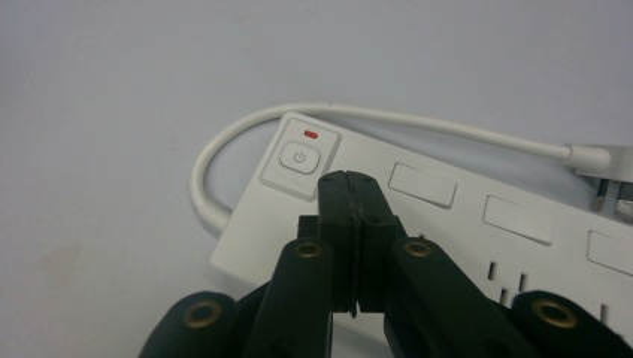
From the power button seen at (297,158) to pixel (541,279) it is 12 centimetres.
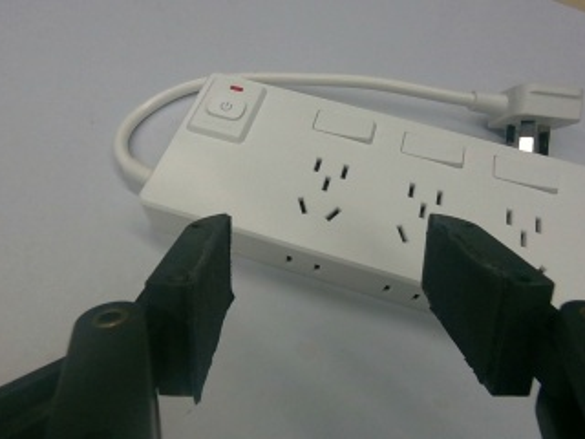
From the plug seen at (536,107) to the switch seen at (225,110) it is 16 centimetres.
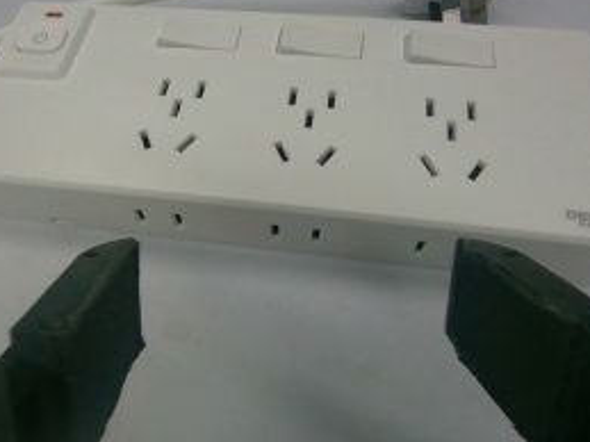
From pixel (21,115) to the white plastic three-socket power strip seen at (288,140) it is 9 centimetres.
